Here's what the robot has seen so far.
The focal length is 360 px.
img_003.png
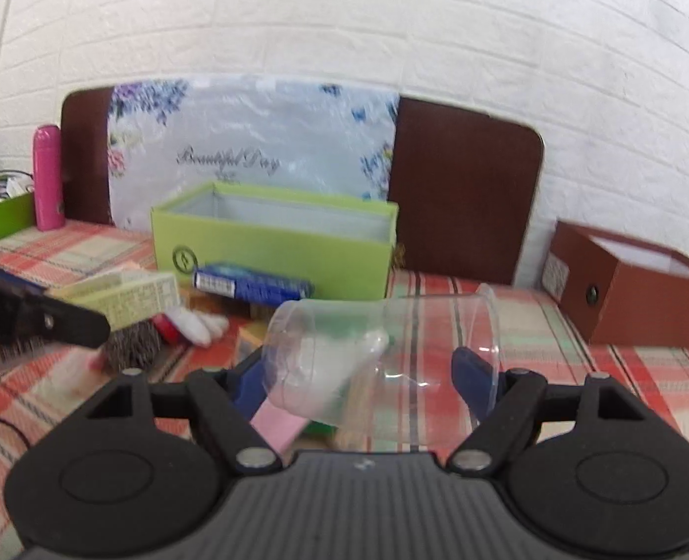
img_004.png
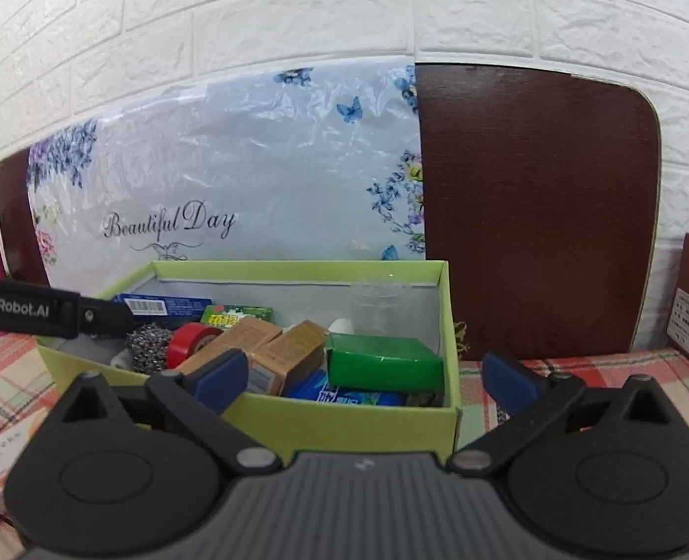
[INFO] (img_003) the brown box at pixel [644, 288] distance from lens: 31.9 cm
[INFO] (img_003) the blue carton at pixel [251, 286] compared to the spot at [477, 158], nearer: the blue carton at pixel [251, 286]
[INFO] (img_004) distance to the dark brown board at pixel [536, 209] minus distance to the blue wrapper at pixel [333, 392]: 5.6 cm
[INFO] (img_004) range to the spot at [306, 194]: 27.9 cm
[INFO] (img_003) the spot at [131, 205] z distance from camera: 55.2 cm
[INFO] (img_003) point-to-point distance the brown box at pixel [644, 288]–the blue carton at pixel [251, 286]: 43.0 cm
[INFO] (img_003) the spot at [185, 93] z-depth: 46.7 cm
